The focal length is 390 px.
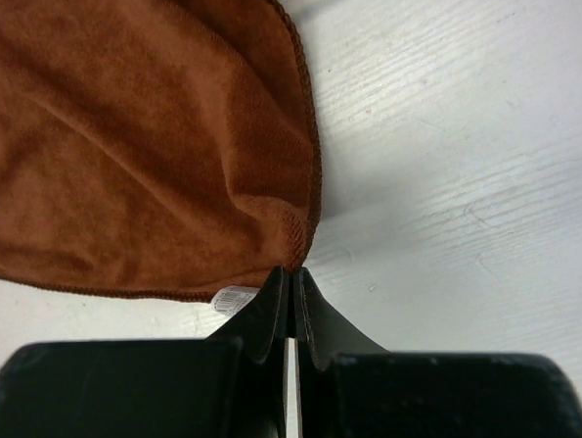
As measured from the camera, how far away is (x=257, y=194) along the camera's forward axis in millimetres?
188

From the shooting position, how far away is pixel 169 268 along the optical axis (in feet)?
0.758

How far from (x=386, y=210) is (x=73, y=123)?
18.1cm

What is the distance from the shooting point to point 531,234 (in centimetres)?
17.7

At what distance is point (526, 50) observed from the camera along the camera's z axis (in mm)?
163

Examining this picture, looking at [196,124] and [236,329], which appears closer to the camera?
[236,329]

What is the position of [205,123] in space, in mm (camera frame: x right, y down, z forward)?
(-44, -49, 202)

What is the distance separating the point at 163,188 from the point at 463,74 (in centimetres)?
16.0

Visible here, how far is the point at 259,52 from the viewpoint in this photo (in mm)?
189

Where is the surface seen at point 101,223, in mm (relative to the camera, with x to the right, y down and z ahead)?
(-117, 3, 238)

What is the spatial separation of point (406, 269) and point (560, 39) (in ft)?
0.393

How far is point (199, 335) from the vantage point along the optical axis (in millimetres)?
242

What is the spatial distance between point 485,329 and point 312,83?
0.496ft

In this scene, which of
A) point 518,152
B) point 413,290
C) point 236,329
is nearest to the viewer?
point 236,329

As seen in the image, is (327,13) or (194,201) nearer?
(327,13)

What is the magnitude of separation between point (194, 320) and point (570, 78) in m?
0.232

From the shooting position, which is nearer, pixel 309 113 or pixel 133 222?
pixel 309 113

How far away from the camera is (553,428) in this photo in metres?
0.029

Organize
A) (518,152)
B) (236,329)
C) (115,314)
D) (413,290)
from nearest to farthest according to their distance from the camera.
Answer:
(236,329) < (518,152) < (413,290) < (115,314)

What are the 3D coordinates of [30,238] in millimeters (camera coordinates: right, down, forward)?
(-173, 13, 255)

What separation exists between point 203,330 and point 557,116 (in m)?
0.219

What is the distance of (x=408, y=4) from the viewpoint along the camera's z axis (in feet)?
0.565

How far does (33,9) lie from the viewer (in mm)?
215
